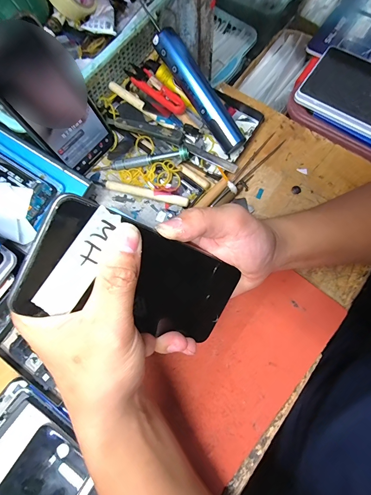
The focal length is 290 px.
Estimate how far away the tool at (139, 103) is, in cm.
36.9
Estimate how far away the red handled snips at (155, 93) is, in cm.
36.6
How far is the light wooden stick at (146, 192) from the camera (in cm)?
35.2
